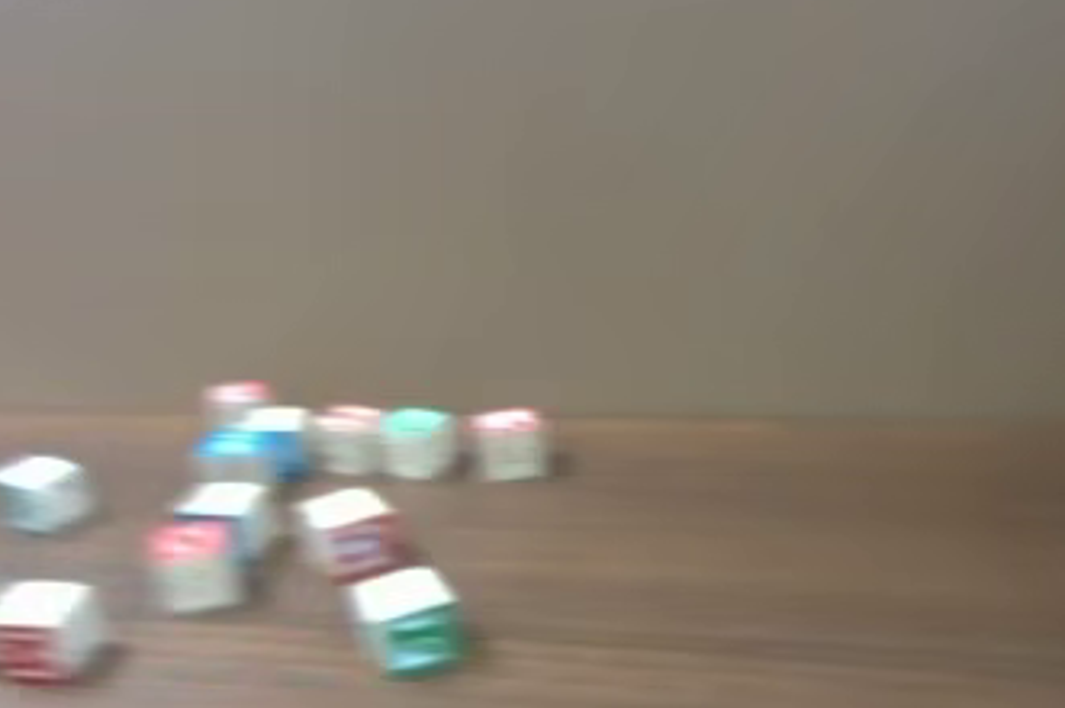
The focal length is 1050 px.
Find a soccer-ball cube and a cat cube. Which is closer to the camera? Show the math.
Soccer-ball cube: pixel (345, 519), depth ≈ 48.5 cm
Cat cube: pixel (46, 625), depth ≈ 42.2 cm
Depths: 42.2 < 48.5
Closer: cat cube
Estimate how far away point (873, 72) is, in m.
0.536
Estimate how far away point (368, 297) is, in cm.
64.0
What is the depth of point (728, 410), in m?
0.633
